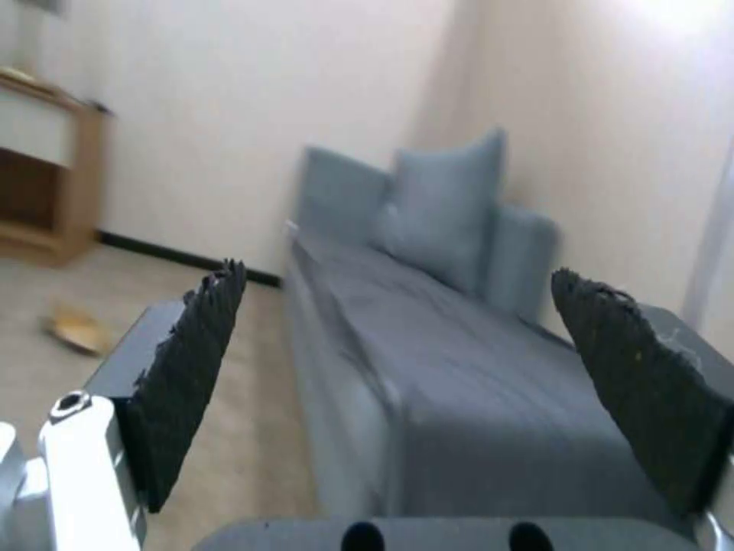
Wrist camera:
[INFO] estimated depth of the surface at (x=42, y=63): 153 cm
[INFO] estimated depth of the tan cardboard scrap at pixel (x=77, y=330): 95 cm
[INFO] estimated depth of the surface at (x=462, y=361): 67 cm
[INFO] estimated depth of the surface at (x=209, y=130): 174 cm
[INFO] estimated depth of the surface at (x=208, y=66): 170 cm
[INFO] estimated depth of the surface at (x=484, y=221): 138 cm
